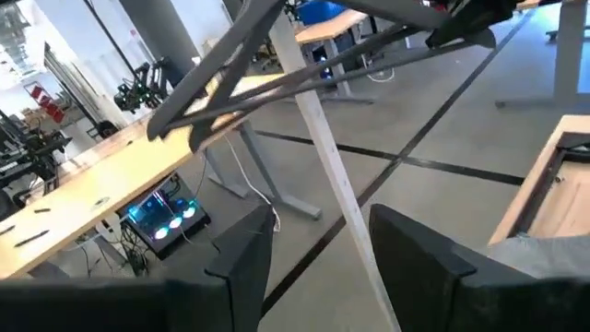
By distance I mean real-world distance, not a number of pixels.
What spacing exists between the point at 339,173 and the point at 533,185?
40.4 cm

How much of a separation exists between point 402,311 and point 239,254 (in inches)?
1.94

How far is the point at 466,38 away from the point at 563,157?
48.9cm

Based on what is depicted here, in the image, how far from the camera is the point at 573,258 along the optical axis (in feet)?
1.259

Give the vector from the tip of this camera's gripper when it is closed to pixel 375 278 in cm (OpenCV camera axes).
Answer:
(18.4, 25.4, 62.9)

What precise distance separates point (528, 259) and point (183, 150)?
1.064m

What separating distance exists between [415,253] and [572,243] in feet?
1.546

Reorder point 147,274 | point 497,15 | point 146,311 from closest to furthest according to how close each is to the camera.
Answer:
point 146,311 → point 497,15 → point 147,274

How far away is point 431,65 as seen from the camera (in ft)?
10.544

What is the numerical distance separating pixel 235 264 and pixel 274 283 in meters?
1.707

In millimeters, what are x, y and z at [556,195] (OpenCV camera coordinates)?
(507, 52, 577)

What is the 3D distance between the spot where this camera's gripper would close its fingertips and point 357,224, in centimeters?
54.9

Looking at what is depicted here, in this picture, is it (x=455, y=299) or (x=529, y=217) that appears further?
(x=529, y=217)

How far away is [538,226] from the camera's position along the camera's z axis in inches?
21.22

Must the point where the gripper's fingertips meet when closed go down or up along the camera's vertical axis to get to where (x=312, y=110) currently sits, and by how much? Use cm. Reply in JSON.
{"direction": "up", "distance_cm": 11.5}

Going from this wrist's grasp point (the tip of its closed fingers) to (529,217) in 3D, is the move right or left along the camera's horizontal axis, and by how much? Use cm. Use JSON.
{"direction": "right", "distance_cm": 42.6}

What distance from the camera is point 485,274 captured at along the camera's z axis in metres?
0.059

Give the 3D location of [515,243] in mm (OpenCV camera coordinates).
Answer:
(341, 118, 461)

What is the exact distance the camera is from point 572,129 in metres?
0.687

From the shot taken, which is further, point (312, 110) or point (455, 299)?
point (312, 110)

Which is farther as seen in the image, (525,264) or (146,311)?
(525,264)

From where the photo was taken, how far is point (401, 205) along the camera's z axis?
5.712 ft

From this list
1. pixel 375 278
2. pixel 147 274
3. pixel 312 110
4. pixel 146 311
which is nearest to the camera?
pixel 146 311

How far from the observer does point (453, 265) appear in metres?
0.063

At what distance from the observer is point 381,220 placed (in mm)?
95

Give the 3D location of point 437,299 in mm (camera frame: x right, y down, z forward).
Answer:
(31, 29, 66)

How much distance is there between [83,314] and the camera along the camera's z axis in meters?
0.035
